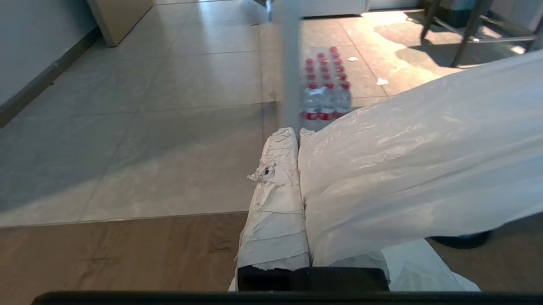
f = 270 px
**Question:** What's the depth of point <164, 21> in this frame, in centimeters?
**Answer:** 230.9 cm

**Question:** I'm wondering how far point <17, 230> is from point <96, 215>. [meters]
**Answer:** 0.243 m

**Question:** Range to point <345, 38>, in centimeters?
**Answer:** 188.2 cm

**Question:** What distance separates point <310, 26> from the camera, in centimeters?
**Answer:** 206.6 cm

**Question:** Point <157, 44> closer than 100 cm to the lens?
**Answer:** no

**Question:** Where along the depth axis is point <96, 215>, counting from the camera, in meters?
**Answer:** 0.907 m

